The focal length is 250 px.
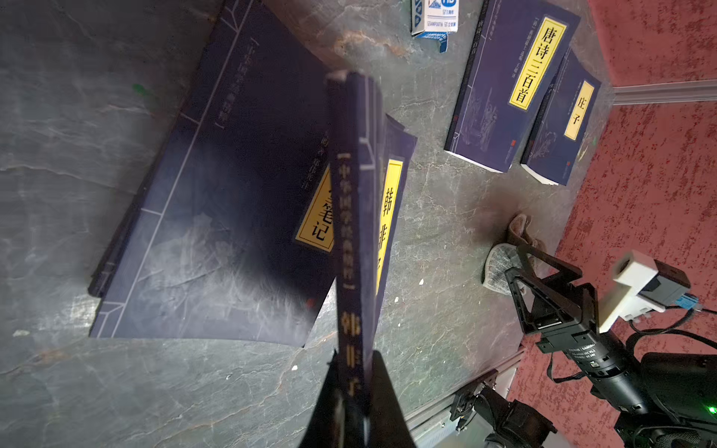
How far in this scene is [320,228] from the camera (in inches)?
7.30

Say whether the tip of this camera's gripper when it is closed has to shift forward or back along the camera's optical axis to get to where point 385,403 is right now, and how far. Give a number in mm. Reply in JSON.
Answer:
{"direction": "back", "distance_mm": 26}

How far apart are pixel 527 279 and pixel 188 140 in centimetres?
36.8

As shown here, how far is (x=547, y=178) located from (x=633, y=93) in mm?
483

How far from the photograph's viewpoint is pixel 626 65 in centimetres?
58.7

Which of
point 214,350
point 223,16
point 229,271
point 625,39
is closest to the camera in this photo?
point 223,16

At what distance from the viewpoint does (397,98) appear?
0.242 metres

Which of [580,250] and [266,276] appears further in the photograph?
[580,250]

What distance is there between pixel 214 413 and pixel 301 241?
0.167m

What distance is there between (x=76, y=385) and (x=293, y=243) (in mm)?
154

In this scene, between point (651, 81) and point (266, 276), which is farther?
point (651, 81)

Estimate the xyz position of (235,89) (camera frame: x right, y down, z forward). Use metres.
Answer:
(-0.065, -0.067, 0.136)

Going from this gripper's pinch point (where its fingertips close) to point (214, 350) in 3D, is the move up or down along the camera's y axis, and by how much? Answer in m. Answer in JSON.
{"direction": "down", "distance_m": 0.046}

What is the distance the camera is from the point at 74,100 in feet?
0.409

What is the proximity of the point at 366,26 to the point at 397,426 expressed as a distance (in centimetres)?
24.2

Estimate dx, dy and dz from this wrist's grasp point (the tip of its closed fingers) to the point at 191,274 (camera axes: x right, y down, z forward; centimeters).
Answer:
(-9.7, -2.2, 5.3)

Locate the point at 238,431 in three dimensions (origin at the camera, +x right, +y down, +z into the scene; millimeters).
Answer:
(-110, 185, 237)

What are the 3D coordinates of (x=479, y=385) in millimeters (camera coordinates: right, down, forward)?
(289, 358, 588)

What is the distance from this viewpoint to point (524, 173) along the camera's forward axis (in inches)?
17.95

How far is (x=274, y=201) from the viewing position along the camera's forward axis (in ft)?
0.537

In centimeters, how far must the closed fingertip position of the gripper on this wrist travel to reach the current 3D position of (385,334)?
25.9

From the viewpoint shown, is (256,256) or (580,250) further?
(580,250)

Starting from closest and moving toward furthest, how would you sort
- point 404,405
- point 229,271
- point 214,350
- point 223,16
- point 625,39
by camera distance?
1. point 223,16
2. point 229,271
3. point 214,350
4. point 404,405
5. point 625,39

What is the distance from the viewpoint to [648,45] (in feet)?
1.685

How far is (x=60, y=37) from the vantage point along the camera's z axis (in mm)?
117

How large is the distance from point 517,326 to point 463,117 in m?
0.645

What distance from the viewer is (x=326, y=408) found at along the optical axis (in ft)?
0.224
